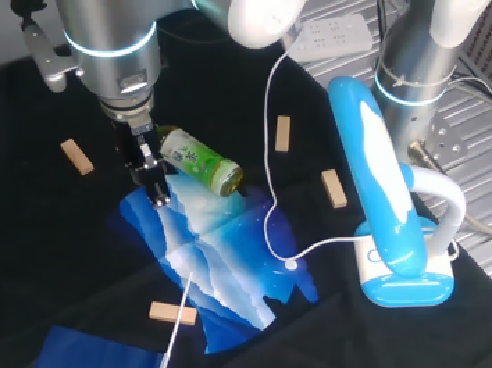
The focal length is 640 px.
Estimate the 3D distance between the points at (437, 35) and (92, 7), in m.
0.543
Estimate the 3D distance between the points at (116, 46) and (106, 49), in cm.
1.1
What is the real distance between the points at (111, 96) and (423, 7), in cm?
47.7
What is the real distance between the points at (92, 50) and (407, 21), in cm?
51.6
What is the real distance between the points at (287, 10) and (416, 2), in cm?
36.5
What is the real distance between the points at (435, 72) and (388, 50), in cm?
8.4
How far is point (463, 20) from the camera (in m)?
0.926
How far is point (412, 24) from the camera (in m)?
0.964
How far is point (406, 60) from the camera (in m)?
1.012
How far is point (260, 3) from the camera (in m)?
0.614
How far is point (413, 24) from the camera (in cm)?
96.1
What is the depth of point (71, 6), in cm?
63.3
